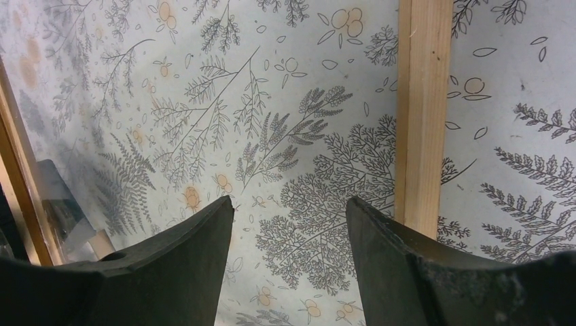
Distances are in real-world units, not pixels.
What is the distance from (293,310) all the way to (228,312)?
81 millimetres

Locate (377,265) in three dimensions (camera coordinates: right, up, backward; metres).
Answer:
(0.028, -0.032, -0.096)

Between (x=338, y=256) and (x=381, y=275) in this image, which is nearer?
(x=381, y=275)

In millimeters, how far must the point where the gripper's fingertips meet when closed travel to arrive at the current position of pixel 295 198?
48

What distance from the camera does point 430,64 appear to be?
0.437 ft

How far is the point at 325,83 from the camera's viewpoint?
0.163 meters

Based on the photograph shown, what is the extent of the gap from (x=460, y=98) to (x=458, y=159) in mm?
29

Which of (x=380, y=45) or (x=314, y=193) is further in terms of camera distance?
(x=314, y=193)

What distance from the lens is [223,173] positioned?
0.227 meters

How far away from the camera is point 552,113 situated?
0.117m

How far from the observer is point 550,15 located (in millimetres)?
110

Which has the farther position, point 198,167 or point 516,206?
point 198,167

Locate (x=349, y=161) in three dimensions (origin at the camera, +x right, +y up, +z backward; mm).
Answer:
(34, 3, -170)

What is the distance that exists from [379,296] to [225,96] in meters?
0.160

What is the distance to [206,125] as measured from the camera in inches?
8.72

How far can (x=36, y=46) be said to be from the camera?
325mm

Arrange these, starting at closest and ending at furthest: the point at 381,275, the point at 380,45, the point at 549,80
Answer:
the point at 381,275 < the point at 549,80 < the point at 380,45

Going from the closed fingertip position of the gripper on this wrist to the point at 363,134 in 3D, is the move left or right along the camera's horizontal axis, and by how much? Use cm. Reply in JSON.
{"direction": "right", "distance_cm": 4.0}

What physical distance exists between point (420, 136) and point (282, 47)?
91 millimetres

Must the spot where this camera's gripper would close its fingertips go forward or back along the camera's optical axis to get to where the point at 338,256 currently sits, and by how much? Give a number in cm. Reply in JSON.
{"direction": "forward", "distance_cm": 4.3}

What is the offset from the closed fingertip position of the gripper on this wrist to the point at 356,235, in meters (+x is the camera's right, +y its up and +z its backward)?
(0.029, -0.011, 0.025)

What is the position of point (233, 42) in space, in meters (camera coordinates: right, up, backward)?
(-0.037, 0.080, -0.188)

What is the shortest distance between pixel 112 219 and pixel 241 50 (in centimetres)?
28.0

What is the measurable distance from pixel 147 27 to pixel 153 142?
3.71 inches

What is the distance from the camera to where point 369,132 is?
15.9 cm

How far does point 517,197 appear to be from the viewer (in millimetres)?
132

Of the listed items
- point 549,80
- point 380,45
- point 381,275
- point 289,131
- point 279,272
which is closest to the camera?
point 381,275
